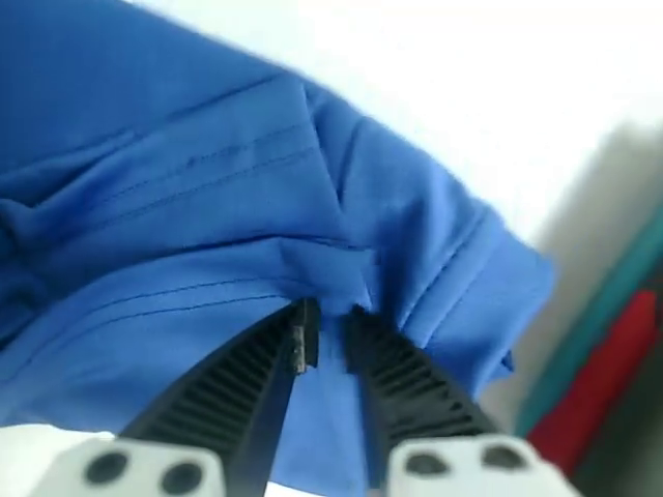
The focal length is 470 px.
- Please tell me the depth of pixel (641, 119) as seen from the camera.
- Depth: 12.0 cm.
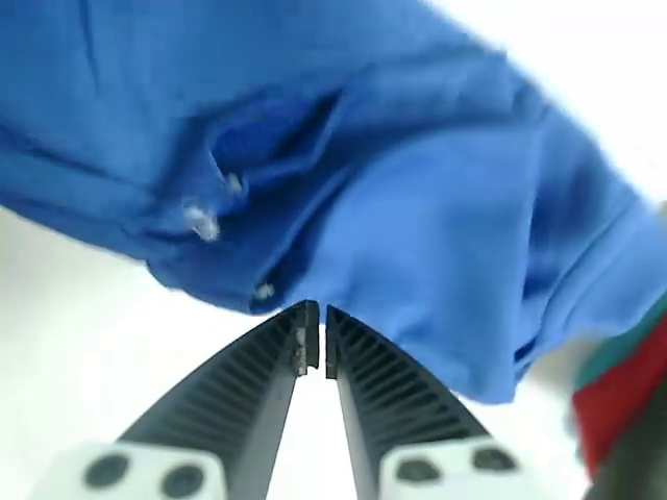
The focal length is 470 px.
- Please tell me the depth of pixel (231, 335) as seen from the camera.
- Depth: 19.0 cm.
